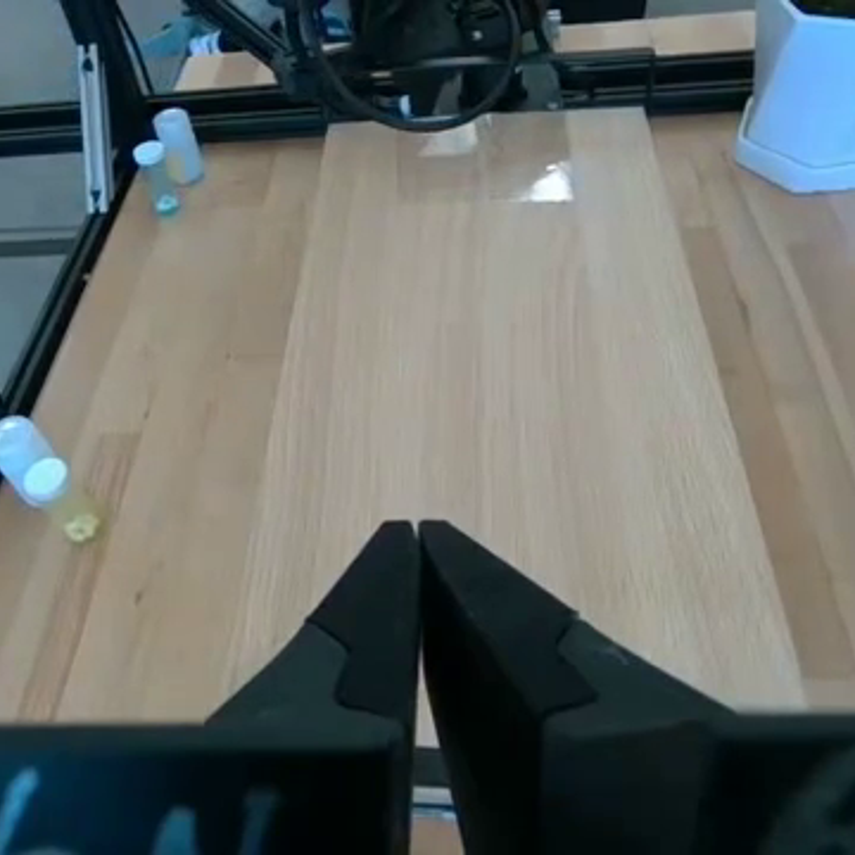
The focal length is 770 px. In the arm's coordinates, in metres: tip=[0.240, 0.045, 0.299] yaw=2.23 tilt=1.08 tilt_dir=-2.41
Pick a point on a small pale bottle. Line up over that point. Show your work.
Small pale bottle: at (58, 497)
Going straight down, the gripper lands: below the image
Offset right in the image ≈ -0.225 m
Offset up in the image ≈ 0.214 m
Image right, in the arm's axes = (cos(yaw), sin(yaw)) = (cos(2.23), sin(2.23)) = (-0.612, 0.790)
Image up, in the arm's axes = (-sin(yaw), cos(yaw)) = (-0.790, -0.612)
Move = offset right × image right + offset up × image up = -0.225 × (-0.612, 0.790) + 0.214 × (-0.790, -0.612) = (-0.031, -0.309) m
Target = tip + move = (0.240, 0.045) + (-0.031, -0.309) = (0.209, -0.264) m
Distance to move = √((-0.031)² + (-0.309)²) = 0.311 m
Lined up before moving (within 0.02 m)? 0.311 ≥ 0.02, so no
